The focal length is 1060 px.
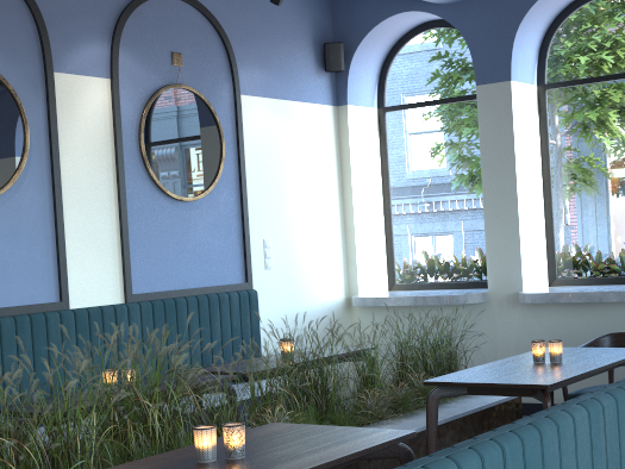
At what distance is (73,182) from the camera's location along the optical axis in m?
7.05

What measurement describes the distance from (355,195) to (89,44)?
117 inches

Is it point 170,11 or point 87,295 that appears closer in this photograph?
point 87,295

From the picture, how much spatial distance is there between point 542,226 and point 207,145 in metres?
2.82

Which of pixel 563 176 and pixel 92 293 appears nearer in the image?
pixel 92 293

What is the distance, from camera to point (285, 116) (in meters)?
8.81

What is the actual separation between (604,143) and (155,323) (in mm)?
3817

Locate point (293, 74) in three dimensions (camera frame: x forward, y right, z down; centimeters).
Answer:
(892, -15, -134)

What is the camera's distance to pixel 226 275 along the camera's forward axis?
8148 mm

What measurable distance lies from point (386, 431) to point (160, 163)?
413 centimetres

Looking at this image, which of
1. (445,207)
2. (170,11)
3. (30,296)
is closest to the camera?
(30,296)

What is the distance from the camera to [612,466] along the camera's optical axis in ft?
10.4

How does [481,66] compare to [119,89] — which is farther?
[481,66]

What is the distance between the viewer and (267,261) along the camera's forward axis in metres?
8.53

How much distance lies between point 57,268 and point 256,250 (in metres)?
1.93

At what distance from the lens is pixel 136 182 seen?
24.5 feet

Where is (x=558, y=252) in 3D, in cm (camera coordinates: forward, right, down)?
(866, 205, 15)

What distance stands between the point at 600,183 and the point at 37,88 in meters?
4.38

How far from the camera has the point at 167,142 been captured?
771cm

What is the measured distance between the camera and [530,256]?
8.46 metres

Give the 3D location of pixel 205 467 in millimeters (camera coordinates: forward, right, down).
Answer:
(3544, -355, 776)

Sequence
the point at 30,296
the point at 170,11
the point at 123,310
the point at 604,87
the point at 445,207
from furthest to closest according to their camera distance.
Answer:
1. the point at 445,207
2. the point at 604,87
3. the point at 170,11
4. the point at 123,310
5. the point at 30,296

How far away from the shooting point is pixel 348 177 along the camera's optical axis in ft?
30.7
